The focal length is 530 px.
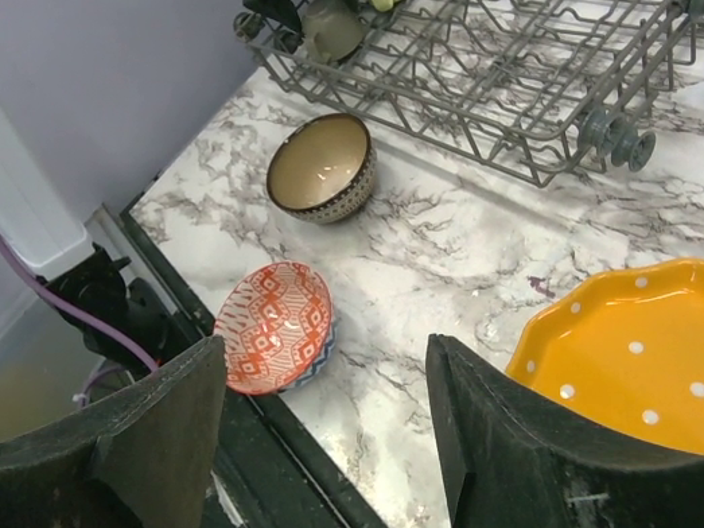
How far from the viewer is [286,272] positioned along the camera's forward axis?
0.465m

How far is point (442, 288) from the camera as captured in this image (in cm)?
44.1

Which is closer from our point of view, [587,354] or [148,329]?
[587,354]

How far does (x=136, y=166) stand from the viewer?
2.487 feet

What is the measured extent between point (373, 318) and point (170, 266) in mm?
292

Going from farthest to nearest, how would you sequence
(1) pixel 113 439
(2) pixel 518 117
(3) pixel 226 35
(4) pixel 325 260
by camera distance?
1. (3) pixel 226 35
2. (4) pixel 325 260
3. (2) pixel 518 117
4. (1) pixel 113 439

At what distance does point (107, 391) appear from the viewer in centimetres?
57.9

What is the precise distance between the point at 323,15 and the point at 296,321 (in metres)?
0.358

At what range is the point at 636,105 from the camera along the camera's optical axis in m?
0.440

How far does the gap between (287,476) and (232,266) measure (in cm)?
24.0

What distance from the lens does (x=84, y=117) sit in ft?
2.256

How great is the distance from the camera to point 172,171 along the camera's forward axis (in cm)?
71.9

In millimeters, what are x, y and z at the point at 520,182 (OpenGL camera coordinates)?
(144, 70, -455)

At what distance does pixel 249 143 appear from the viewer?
0.667 m

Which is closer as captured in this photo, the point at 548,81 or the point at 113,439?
the point at 113,439

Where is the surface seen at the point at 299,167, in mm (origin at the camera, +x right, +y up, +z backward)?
(-53, 97, -540)

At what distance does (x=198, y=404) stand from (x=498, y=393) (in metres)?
0.068

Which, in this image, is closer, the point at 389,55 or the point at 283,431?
the point at 283,431

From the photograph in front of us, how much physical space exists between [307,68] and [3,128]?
0.383 meters

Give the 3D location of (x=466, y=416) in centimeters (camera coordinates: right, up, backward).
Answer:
(2.3, -3.1, -10.7)

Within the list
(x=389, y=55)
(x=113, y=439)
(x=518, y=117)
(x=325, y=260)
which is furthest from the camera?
(x=389, y=55)

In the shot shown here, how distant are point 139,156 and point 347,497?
22.57 inches

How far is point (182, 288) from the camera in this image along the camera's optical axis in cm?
59.6
